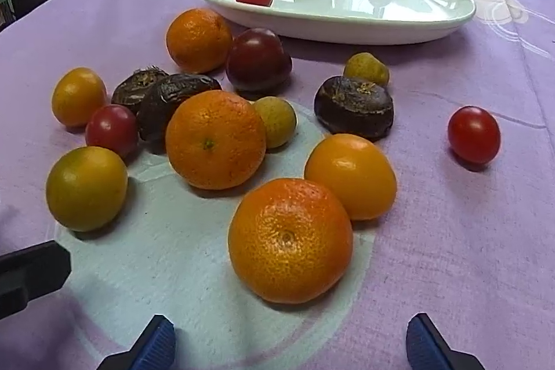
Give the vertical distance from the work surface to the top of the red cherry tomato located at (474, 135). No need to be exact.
1 inch.
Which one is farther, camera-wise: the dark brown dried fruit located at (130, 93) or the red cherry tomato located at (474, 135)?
The dark brown dried fruit.
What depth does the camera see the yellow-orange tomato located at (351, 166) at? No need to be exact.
5 inches.
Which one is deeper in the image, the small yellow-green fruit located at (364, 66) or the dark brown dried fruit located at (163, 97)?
The small yellow-green fruit.
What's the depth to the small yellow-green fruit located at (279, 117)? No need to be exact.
7 inches.
